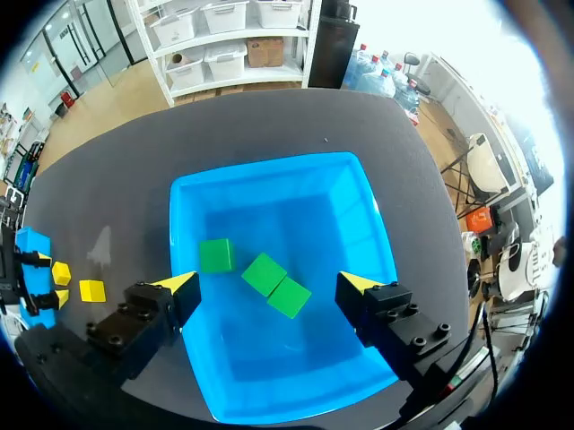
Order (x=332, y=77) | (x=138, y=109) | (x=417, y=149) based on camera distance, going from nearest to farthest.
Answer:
(x=417, y=149) < (x=332, y=77) < (x=138, y=109)

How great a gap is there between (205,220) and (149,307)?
0.143m

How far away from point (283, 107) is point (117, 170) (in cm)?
30.0

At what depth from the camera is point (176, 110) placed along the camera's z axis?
0.899ft

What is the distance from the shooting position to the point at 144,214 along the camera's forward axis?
209 mm

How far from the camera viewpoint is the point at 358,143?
253 mm

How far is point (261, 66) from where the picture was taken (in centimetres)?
116.7

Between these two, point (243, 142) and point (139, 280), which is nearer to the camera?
point (139, 280)

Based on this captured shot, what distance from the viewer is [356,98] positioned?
0.291 meters

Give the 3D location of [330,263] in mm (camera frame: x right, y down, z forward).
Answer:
(59, 59, 192)

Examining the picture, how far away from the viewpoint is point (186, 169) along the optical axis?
0.760ft

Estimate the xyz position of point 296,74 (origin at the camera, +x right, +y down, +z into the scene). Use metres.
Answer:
(0.156, -1.012, 1.161)

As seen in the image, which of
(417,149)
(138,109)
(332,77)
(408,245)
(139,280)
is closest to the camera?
(139,280)

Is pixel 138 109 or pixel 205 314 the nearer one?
pixel 205 314

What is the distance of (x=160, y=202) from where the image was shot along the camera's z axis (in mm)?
215

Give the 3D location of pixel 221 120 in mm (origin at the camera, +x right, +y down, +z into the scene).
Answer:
(-83, -137, 262)

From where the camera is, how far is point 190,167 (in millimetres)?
232

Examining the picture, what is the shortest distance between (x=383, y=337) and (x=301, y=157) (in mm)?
145

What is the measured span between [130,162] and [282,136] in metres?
0.249

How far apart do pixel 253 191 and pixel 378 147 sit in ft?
0.691

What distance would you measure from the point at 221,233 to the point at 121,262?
0.156 m

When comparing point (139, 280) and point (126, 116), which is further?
point (126, 116)

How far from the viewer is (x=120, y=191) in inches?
8.66
